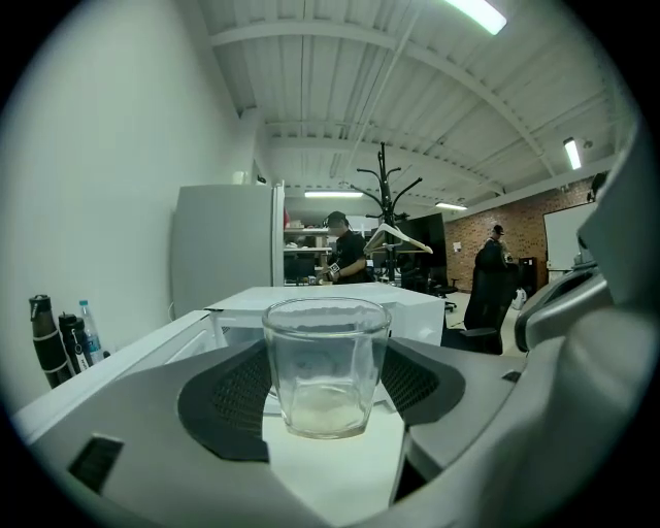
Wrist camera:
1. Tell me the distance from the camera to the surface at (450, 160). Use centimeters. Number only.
214
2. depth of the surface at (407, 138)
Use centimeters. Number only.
183
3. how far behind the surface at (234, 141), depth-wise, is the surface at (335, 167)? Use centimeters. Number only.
152
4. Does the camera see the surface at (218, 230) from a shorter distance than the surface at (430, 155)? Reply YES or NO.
YES
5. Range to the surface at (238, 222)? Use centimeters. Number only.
65
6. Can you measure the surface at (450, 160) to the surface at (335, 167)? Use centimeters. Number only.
219
